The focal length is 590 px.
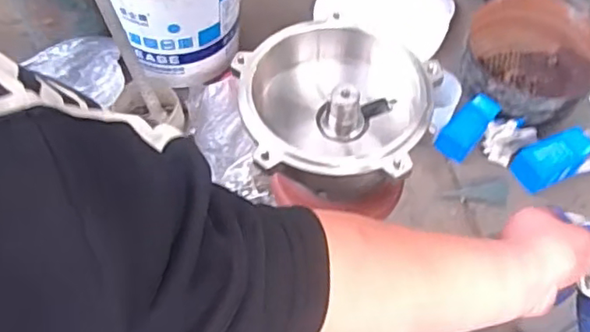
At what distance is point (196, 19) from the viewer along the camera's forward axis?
98.9 centimetres

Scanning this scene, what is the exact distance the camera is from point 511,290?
1.667 feet

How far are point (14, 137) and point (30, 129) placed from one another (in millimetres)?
11

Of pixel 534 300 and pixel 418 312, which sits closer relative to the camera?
pixel 418 312

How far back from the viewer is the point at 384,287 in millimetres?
447

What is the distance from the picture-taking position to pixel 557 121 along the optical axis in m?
1.10

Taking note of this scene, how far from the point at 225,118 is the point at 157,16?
0.21 metres

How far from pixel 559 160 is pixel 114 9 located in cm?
79.9

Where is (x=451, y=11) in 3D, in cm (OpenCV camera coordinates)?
(34.1, -33.9, 127.9)

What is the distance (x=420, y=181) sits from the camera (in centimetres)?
106.2

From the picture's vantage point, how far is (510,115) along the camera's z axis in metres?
1.06

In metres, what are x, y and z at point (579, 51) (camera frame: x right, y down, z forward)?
(0.557, -0.226, 1.167)

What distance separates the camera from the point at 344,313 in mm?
433

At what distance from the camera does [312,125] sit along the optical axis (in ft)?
2.10

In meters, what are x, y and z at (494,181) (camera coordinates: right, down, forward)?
(0.347, 0.024, 1.050)

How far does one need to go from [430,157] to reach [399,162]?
0.54m

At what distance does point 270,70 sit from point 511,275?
1.014 ft

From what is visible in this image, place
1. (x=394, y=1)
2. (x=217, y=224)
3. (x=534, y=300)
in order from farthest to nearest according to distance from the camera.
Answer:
(x=394, y=1) → (x=534, y=300) → (x=217, y=224)

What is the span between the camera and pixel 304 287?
42.1cm

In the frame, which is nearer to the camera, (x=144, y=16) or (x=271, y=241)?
(x=271, y=241)

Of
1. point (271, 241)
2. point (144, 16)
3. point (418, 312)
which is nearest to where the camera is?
point (271, 241)

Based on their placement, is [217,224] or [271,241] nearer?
[217,224]

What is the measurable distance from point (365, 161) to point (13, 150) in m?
0.39
